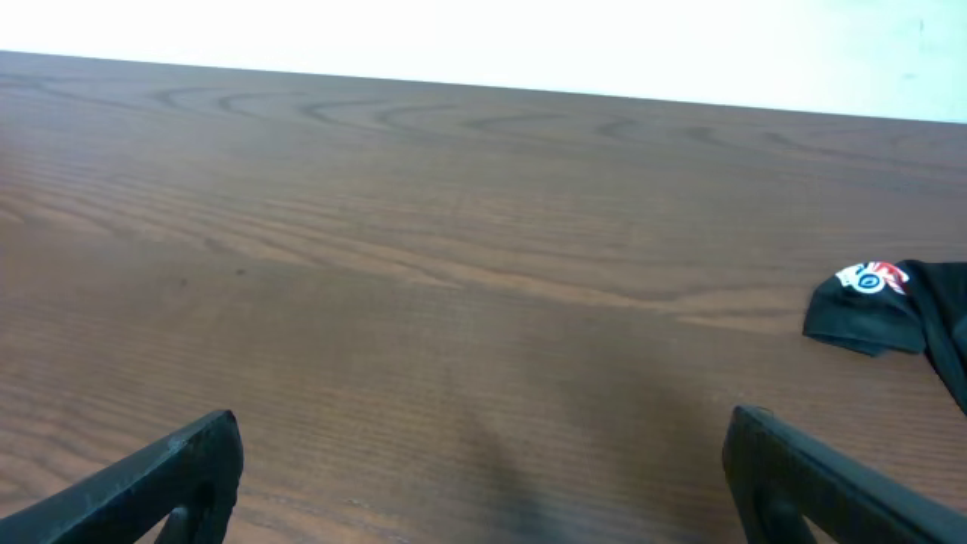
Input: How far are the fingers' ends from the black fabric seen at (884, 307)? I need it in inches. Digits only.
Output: 12.3
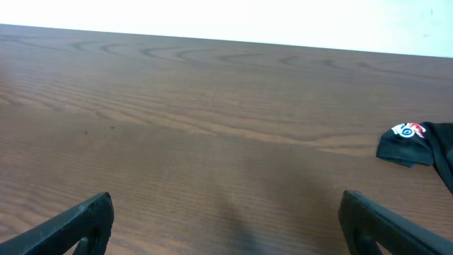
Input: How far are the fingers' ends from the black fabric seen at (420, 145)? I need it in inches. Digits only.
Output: 12.5
